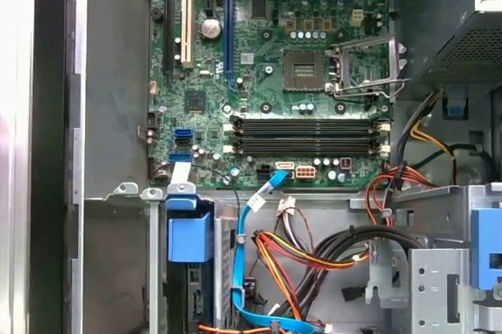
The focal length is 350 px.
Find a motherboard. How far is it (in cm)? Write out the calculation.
Location: (267, 84)
Edge pixels: (149, 93), (391, 93)
Apparent size = 391 - 149 = 242 px
Actual size: about 24.0 cm
Depth = focal length * actual size / apparent size = 350 * 24.0 / 242 = 34.7 cm
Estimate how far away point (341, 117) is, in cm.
34.9
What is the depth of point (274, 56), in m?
0.352
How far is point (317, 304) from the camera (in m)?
0.361
